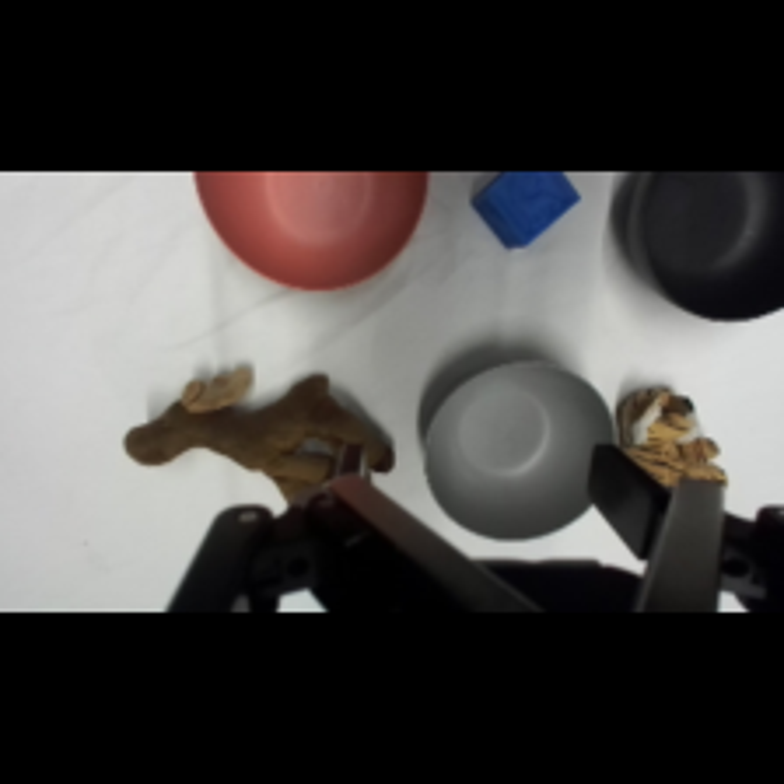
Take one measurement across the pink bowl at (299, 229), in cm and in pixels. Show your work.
Real span ≈ 14.9 cm
Opposite edges: (218, 231), (411, 231)
Span in pixels = 411 − 218 = 193 px
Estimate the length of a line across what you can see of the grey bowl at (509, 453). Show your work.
Real span ≈ 16.5 cm
Opposite edges: (519, 365), (519, 537)
Span in pixels = 537 − 365 = 172 px
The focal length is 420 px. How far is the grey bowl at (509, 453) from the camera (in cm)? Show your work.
Depth = focal length × real span / span in pixels = 420 × 16.5 / 172 = 40.3 cm
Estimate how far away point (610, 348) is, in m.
0.414
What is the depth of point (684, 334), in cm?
41.3
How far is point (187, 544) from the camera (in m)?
0.453
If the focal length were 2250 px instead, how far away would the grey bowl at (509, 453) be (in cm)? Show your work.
Depth = focal length × real span / span in pixels = 2250 × 16.5 / 172 = 215.8 cm
